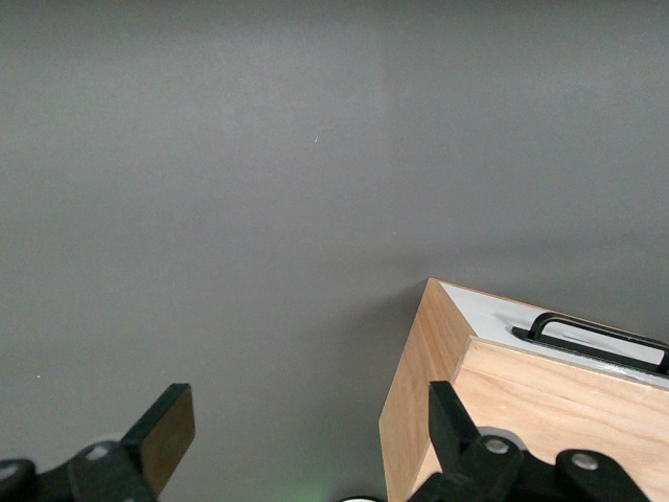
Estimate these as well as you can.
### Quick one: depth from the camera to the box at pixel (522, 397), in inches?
16.1 in.

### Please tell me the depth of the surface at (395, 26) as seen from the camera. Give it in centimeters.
51.9 cm, roughly.

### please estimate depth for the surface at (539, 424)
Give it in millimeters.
Maybe 414 mm.

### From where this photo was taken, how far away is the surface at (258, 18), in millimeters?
Roughly 519 mm from the viewpoint.

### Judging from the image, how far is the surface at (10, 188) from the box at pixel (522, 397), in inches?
28.3 in or so.

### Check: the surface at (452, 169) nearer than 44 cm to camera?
no

